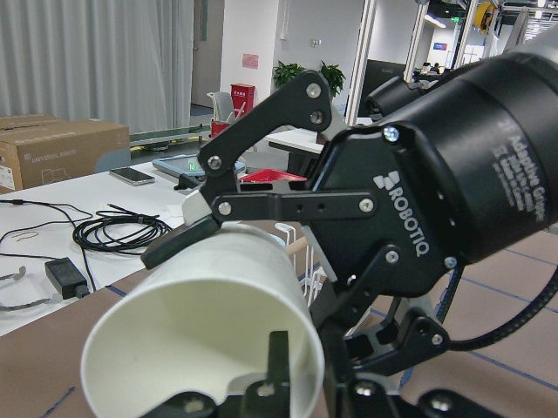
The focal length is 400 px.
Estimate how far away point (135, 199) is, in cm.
120.9
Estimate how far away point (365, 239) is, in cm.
17.2
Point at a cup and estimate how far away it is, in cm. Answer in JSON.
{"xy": [190, 330], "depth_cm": 18.7}
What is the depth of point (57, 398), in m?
0.467
